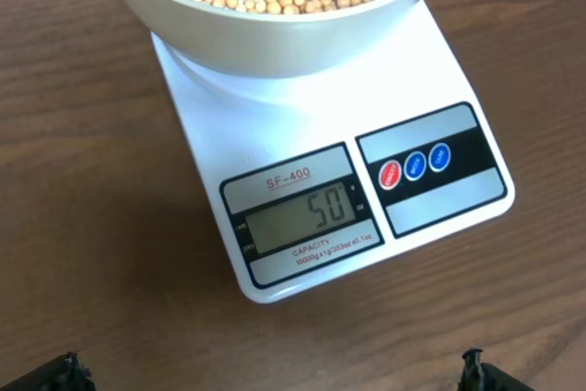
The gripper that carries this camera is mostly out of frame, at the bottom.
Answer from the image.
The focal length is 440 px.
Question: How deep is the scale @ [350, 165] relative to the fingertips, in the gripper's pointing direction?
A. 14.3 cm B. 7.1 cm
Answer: A.

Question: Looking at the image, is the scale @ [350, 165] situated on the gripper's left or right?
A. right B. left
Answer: A.

